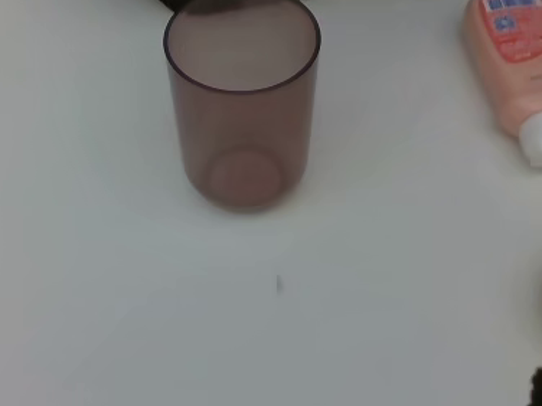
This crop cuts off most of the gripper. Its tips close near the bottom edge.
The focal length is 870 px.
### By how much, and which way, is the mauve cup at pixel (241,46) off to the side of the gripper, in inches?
0.4 inches right, approximately.

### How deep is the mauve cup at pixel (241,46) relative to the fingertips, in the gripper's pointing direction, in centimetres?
Around 30.1 centimetres to go.

